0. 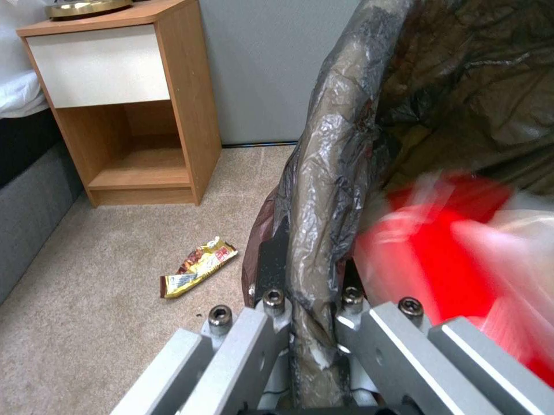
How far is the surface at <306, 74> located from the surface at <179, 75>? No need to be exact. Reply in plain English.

The actual distance between the surface at <306, 74> and the surface at <179, 75> is close to 373 millimeters.

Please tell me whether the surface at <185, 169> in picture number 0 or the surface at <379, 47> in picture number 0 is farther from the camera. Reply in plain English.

Between the surface at <185, 169> in picture number 0 and the surface at <379, 47> in picture number 0, the one lying at greater depth is the surface at <185, 169> in picture number 0.

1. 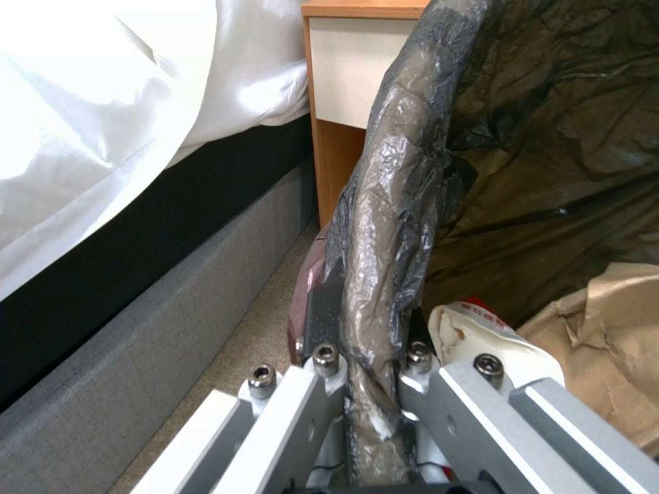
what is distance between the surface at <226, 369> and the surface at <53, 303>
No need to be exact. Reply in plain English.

The distance of the surface at <226, 369> from the surface at <53, 303> is about 296 millimeters.

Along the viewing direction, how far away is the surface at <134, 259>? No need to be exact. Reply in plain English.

The camera is separated from the surface at <134, 259> by 471 millimeters.

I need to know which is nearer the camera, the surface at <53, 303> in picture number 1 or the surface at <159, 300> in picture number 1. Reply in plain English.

In the comparison between the surface at <53, 303> in picture number 1 and the surface at <159, 300> in picture number 1, the closer to the camera is the surface at <53, 303> in picture number 1.

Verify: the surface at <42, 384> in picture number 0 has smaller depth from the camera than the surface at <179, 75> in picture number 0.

yes

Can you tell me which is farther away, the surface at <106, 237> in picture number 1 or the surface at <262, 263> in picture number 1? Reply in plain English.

As for the surface at <106, 237> in picture number 1 and the surface at <262, 263> in picture number 1, the farther away is the surface at <262, 263> in picture number 1.

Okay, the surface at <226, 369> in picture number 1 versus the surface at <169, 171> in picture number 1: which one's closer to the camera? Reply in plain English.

In the comparison between the surface at <226, 369> in picture number 1 and the surface at <169, 171> in picture number 1, the closer to the camera is the surface at <169, 171> in picture number 1.

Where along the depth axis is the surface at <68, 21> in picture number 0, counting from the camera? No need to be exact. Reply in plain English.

In camera coordinates, the surface at <68, 21> in picture number 0 has a depth of 717 millimeters.

